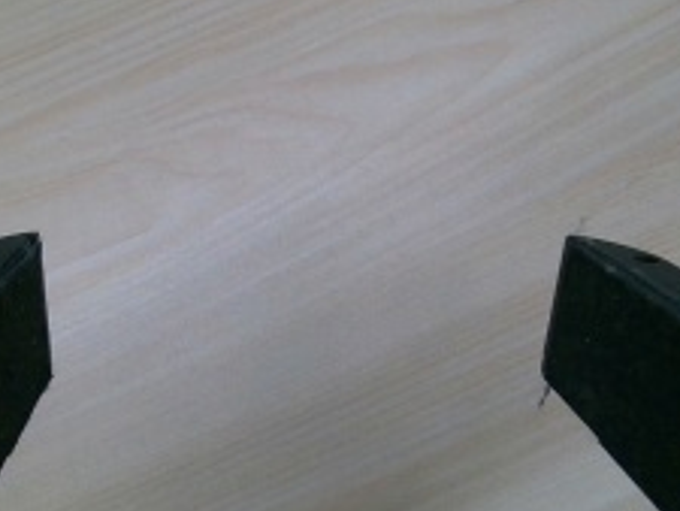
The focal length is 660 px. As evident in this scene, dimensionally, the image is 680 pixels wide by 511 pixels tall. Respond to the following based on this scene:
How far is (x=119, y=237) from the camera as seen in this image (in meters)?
0.201

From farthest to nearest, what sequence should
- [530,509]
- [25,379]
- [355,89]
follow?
[355,89] > [530,509] > [25,379]

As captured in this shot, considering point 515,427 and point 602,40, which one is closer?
point 515,427

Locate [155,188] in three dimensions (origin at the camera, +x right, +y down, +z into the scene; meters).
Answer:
(-0.060, -0.022, 0.207)

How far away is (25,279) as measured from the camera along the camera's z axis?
0.093 meters

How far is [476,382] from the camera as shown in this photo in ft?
0.608

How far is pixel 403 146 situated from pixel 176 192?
2.89 inches

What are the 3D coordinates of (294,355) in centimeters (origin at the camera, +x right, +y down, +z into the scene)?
(-1.3, 2.9, 18.8)

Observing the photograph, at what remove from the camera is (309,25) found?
9.04 inches

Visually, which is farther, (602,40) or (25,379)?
(602,40)

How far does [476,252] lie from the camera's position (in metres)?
0.199

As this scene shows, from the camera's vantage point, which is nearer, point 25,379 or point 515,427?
point 25,379

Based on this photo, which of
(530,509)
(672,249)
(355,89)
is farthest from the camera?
(355,89)

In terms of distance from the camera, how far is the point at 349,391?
184mm

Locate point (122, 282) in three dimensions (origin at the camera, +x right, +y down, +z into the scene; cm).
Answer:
(-6.7, 0.8, 19.6)

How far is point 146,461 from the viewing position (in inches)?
6.96

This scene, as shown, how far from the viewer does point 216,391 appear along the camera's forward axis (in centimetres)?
18.4

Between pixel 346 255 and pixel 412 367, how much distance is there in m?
0.038

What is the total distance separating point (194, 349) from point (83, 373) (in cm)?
3.4

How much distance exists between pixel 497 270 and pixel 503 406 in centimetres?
3.9

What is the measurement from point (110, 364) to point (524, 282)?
0.402 ft

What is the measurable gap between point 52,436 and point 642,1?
23.1 cm

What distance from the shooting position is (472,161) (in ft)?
0.688
